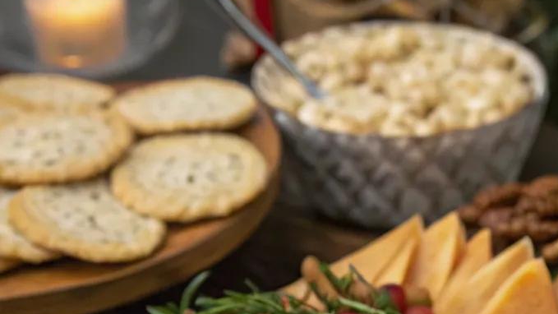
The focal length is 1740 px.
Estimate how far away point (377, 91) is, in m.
0.88
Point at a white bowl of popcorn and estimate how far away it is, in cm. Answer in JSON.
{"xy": [403, 117], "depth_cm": 84.4}
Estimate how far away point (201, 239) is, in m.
0.79
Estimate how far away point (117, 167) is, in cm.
82.1
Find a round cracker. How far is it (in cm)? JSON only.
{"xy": [85, 223], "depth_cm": 77.9}
